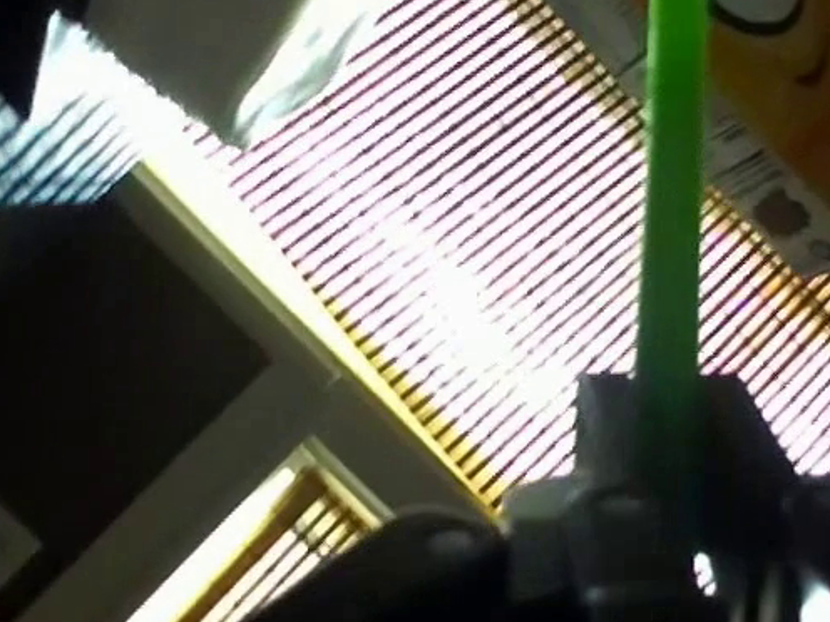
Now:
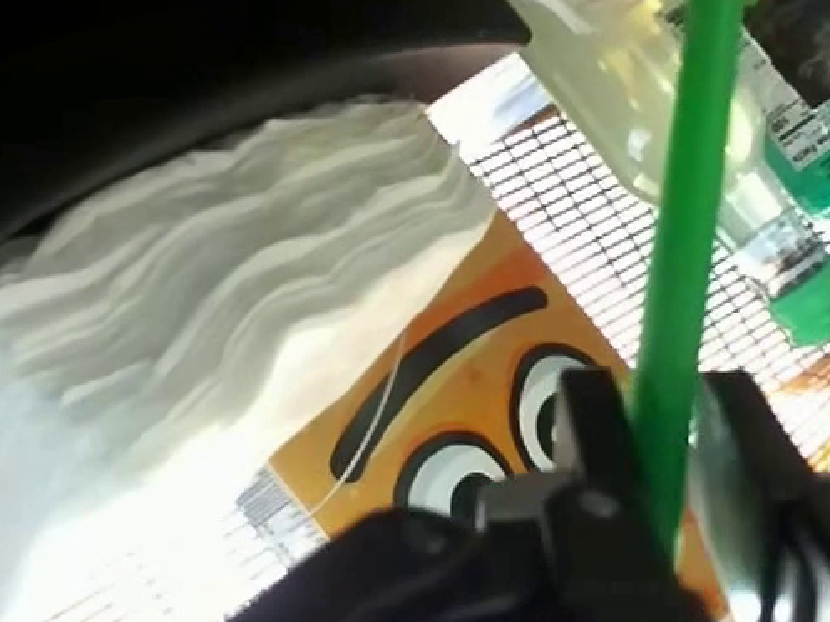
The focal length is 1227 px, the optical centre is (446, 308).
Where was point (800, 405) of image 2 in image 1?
out of view
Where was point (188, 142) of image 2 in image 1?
out of view
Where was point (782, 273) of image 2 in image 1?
out of view
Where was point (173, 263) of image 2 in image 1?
out of view
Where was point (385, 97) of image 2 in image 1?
out of view
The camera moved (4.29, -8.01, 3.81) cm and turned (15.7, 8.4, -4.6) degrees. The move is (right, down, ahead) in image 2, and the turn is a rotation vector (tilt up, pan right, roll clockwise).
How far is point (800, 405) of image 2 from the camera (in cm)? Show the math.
Match in image 1: out of view, so can't triangulate
Estimated depth ≈ 151.8 cm
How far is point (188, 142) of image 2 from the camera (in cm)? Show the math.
Match in image 1: out of view, so can't triangulate
Estimated depth ≈ 23.8 cm
